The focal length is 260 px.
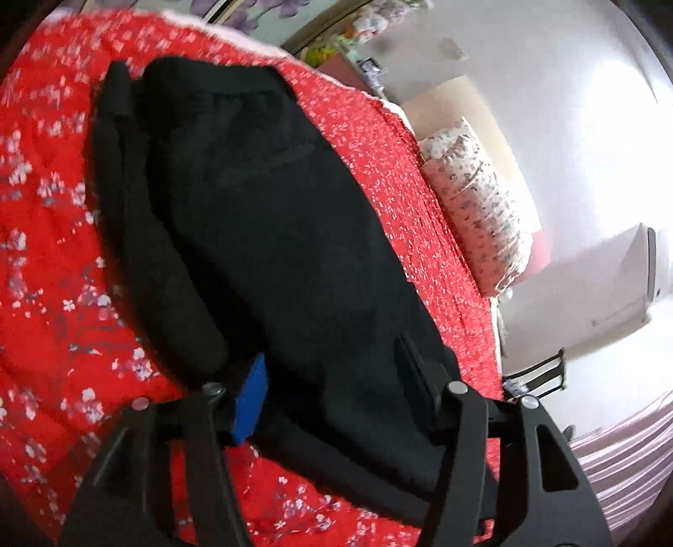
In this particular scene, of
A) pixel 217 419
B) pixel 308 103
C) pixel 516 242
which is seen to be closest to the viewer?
pixel 217 419

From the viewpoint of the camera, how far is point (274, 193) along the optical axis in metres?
0.14

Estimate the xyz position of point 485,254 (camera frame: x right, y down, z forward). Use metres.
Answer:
(0.640, -0.087, 0.968)

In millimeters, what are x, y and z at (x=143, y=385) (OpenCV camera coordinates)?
(-71, 41, 69)

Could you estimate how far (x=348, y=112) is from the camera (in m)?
0.47

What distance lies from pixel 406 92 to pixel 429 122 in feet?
0.95

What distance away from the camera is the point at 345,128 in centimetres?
41.2

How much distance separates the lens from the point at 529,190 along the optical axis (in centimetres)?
134.0

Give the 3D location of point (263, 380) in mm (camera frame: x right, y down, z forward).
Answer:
(-29, 43, 96)

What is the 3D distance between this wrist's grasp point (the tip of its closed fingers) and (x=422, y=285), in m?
0.33

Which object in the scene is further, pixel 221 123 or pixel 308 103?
pixel 308 103

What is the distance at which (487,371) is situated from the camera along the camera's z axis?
713mm

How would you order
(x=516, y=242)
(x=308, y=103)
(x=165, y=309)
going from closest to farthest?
1. (x=165, y=309)
2. (x=308, y=103)
3. (x=516, y=242)

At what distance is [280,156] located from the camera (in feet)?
0.49

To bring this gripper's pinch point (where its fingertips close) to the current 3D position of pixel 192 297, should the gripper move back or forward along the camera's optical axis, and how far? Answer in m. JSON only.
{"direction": "back", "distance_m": 0.039}

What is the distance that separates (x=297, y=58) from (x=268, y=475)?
6.581ft

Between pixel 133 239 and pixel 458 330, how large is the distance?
613 millimetres

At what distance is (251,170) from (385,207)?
326 mm

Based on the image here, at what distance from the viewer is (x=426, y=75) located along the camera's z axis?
4.081 feet

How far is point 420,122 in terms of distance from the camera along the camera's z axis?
1.33 metres

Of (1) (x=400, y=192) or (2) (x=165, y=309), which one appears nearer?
(2) (x=165, y=309)

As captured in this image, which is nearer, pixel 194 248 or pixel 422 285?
pixel 194 248

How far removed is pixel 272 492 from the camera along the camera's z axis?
0.276 feet

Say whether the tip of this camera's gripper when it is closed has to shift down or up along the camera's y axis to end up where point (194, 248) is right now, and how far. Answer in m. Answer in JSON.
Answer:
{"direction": "up", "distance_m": 0.046}

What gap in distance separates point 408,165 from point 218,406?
2.915 ft

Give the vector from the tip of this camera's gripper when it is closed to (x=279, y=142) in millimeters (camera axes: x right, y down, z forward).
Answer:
(-38, -124, 23)

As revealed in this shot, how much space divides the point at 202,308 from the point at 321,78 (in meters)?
0.55
